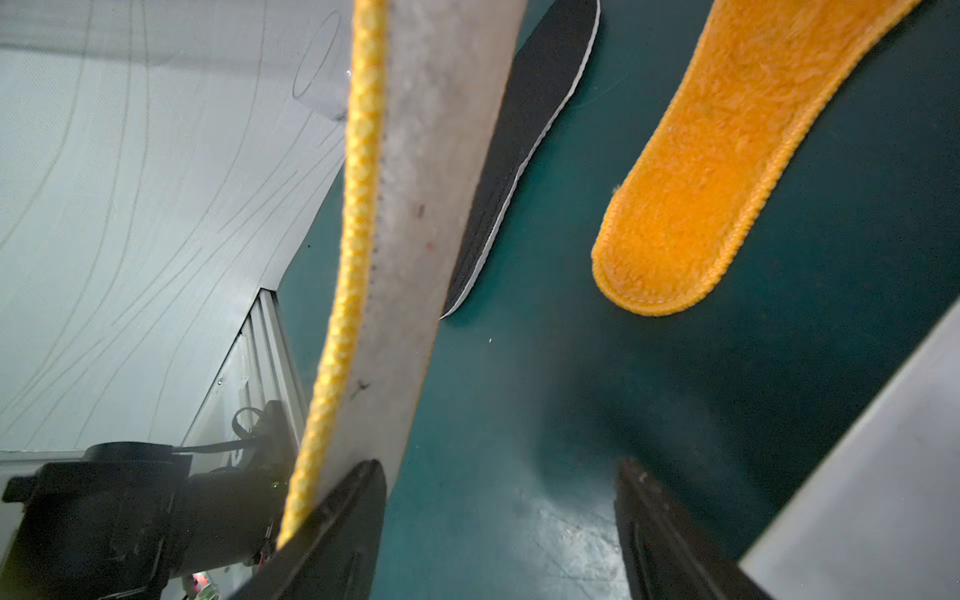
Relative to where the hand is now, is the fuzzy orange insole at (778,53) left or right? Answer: right
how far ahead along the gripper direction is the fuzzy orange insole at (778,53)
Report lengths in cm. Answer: 10.7
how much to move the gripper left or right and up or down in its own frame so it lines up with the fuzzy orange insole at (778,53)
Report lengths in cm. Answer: 11.6 to the right / 10.9 up
